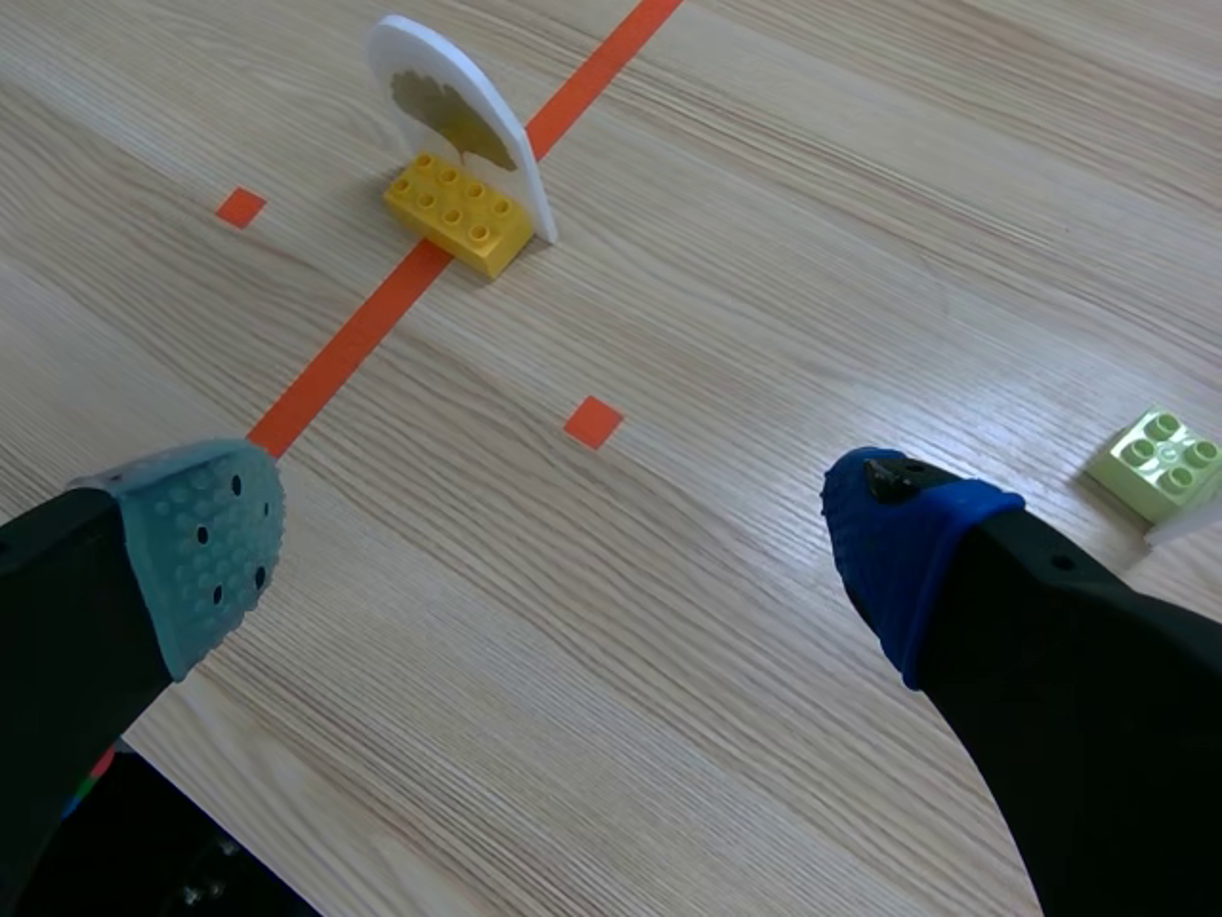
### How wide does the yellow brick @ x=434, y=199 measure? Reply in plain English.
The span of the yellow brick @ x=434, y=199 from edge to edge is 3.5 cm.

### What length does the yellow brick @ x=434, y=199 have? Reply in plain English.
At full length, the yellow brick @ x=434, y=199 measures close to 6.7 cm.

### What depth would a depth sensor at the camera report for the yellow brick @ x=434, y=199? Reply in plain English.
The yellow brick @ x=434, y=199 appears at a camera distance of 34.9 cm.

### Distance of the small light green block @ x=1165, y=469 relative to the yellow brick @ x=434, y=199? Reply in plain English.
Measured point to point, the yellow brick @ x=434, y=199 and the small light green block @ x=1165, y=469 are 33.3 cm apart.

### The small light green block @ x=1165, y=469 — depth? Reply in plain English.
Relative to the camera, the small light green block @ x=1165, y=469 sits at a depth of 29.2 cm.

